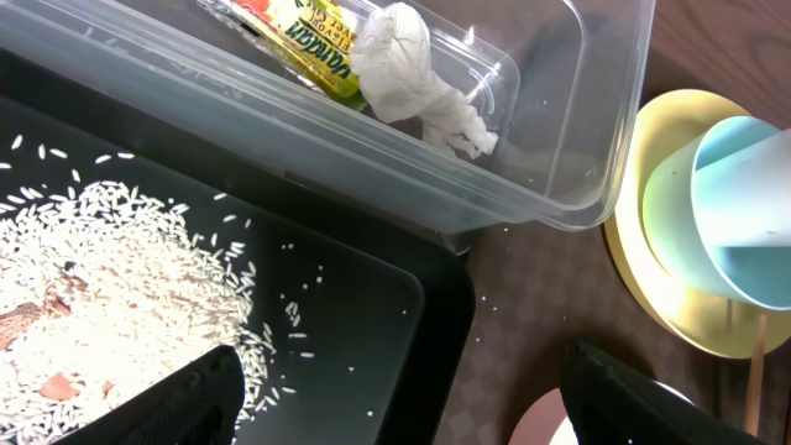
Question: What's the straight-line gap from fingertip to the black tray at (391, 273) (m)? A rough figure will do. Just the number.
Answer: 0.12

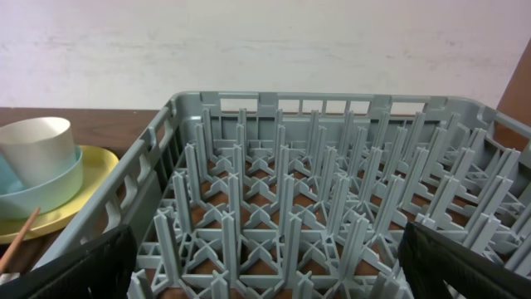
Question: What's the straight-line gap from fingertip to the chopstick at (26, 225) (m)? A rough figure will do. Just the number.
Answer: 0.31

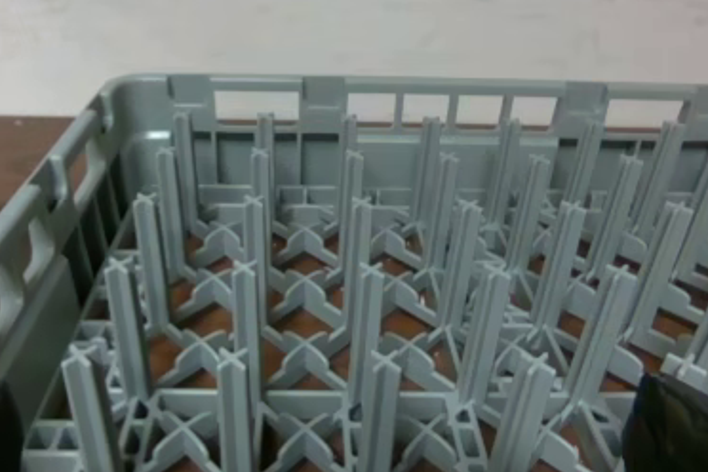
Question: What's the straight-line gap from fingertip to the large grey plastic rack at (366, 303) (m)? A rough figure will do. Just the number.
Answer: 0.17

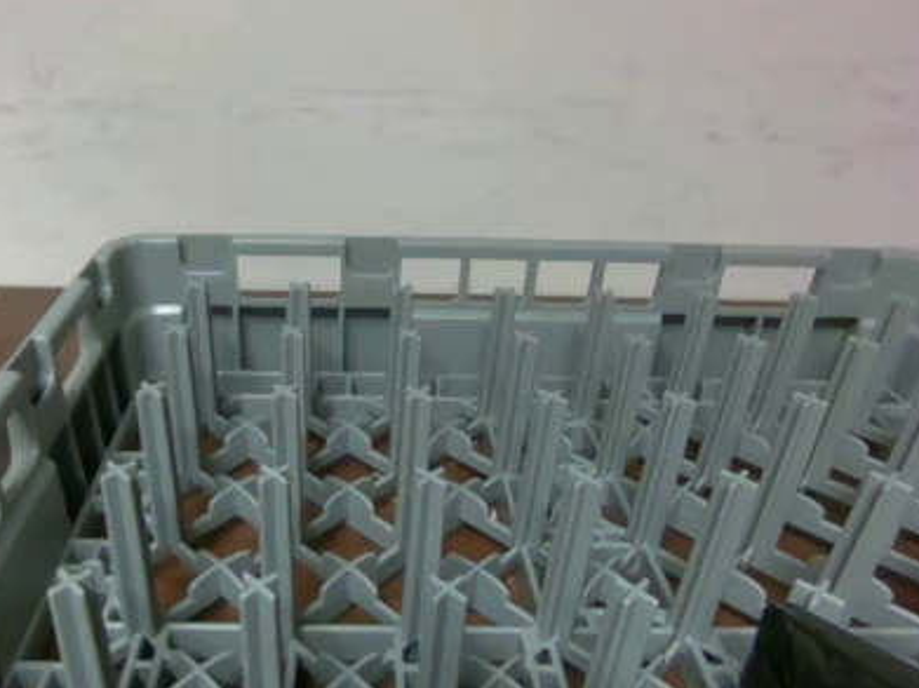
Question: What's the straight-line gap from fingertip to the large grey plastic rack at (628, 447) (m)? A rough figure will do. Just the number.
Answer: 0.33

